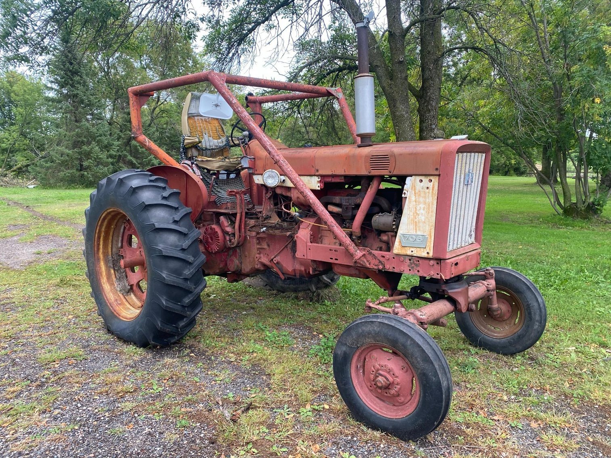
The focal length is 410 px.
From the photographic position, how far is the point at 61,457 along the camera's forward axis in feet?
7.09

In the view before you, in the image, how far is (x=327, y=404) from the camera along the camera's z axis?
2676mm

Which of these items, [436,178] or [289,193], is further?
[289,193]

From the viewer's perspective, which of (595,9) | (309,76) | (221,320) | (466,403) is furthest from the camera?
(595,9)

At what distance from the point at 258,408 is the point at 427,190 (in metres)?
1.76

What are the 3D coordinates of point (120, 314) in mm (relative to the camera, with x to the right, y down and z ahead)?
(-1633, 761, 3654)

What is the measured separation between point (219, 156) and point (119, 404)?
256cm

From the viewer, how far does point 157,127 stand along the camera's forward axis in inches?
1027

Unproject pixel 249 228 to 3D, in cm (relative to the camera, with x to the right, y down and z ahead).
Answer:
(-52, 0, 384)

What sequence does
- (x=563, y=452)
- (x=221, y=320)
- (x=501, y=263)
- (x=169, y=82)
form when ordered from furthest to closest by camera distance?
(x=501, y=263), (x=221, y=320), (x=169, y=82), (x=563, y=452)

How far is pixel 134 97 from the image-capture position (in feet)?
12.3

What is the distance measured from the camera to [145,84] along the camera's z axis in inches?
139

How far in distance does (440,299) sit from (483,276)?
0.55 meters

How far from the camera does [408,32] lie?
26.5ft

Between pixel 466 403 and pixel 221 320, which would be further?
pixel 221 320

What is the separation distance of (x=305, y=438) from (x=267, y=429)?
23 centimetres

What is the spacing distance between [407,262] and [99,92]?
26149mm

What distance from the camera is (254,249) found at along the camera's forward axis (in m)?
3.88

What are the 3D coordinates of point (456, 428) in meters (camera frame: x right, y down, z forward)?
(0.89, 1.18, 2.44)

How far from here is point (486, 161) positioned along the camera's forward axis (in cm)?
305

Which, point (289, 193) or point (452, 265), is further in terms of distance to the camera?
point (289, 193)

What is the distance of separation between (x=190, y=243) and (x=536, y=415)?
2636 mm

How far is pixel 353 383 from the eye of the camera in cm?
249
